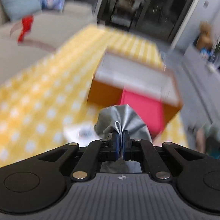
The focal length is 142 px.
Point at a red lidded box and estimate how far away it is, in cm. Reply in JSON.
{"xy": [142, 110], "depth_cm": 34.0}
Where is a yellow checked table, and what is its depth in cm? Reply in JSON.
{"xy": [32, 97], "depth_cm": 38.0}
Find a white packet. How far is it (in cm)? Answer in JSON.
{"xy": [81, 130], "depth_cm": 33.8}
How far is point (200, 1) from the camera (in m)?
1.891
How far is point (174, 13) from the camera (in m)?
2.306
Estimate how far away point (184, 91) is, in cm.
151.8
